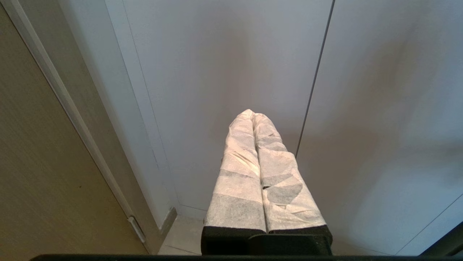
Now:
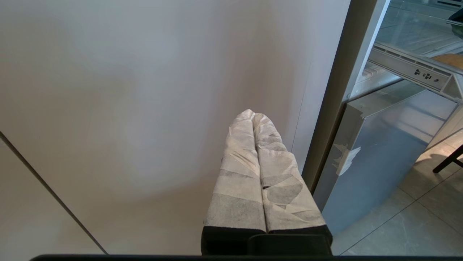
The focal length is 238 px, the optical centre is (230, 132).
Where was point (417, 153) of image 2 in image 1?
out of view
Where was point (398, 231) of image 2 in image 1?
out of view
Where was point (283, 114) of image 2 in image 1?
[419, 100]
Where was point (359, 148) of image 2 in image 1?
out of view
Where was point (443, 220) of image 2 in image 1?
out of view
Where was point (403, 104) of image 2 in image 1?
out of view
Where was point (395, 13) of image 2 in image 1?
out of view
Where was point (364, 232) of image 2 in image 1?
out of view
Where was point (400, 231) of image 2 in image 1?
out of view
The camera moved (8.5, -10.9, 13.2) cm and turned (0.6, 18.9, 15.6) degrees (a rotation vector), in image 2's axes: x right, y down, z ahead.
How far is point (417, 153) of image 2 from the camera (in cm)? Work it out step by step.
In image 1: out of view, so can't triangulate
Estimated depth: about 94.8 cm
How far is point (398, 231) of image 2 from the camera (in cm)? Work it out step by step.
In image 1: out of view, so can't triangulate
Estimated depth: about 110.8 cm
